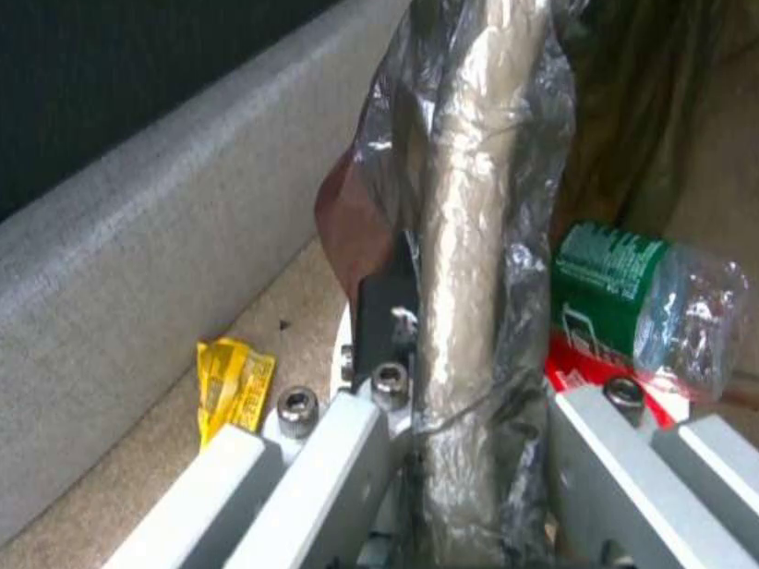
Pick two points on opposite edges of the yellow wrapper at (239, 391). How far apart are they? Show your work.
Physical size ~ 6.1 cm
Endpoints: (199, 392), (270, 391)
Size in pixels = sqrt((270 - 199)**2 + (392 - 391)**2) = 71 px
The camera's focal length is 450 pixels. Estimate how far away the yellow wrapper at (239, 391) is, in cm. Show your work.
Distance from the camera = focal length * physical size / size in pixels = 450 * 6.1 / 71 = 38.7 cm
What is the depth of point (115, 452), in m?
0.400
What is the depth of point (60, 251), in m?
0.257
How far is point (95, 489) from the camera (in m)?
0.391
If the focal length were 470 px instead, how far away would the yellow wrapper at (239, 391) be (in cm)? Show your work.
Distance from the camera = focal length * physical size / size in pixels = 470 * 6.1 / 71 = 40.4 cm
